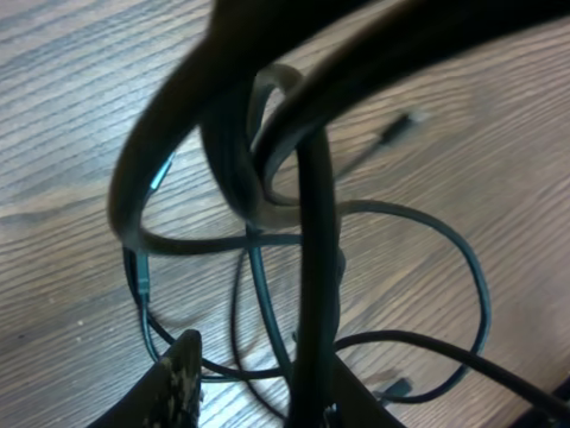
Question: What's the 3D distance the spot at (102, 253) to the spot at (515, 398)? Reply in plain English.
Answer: The spot at (515, 398) lies at a distance from the spot at (102, 253) of about 41.3 cm.

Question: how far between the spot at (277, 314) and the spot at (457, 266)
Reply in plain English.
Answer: From the spot at (277, 314) to the spot at (457, 266) it is 17.9 cm.

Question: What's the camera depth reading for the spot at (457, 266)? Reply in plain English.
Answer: The range from the camera to the spot at (457, 266) is 36.1 cm.

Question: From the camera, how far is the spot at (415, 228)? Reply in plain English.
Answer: From the lens, the spot at (415, 228) is about 33.9 cm away.

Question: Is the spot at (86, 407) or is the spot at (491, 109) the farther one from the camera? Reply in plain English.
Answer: Of the pair the spot at (86, 407) and the spot at (491, 109), the one farther out is the spot at (491, 109).

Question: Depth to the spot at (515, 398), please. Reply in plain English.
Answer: From where the picture was taken, the spot at (515, 398) is about 39.8 cm away.

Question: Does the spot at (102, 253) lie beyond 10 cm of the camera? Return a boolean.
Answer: True

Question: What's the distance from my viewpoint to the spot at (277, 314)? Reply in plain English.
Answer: The distance from the camera to the spot at (277, 314) is 29.1 cm.

